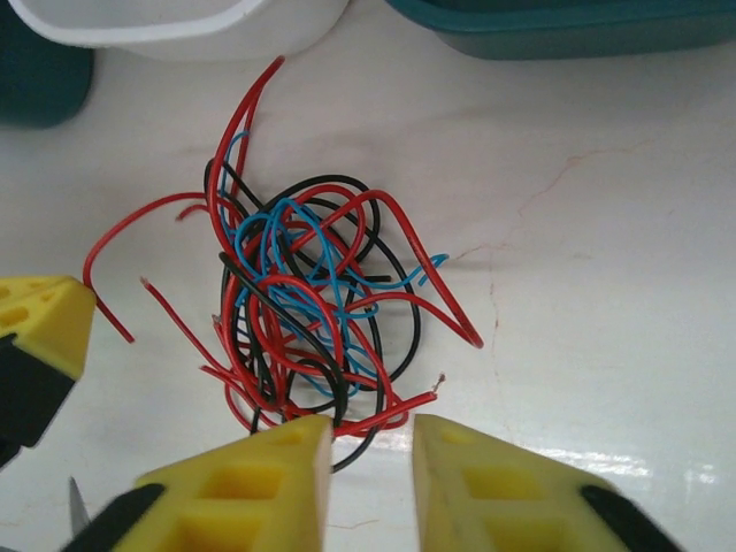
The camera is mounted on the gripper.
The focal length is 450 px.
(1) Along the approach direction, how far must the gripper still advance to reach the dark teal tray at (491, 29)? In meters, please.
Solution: I'd say 0.083 meters.
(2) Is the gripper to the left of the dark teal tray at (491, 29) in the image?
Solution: Yes.
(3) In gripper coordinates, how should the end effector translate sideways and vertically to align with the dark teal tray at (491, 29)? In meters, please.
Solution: It's 0.035 meters right and 0.078 meters up in the gripper's frame.
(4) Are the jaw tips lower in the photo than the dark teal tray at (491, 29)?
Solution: Yes.
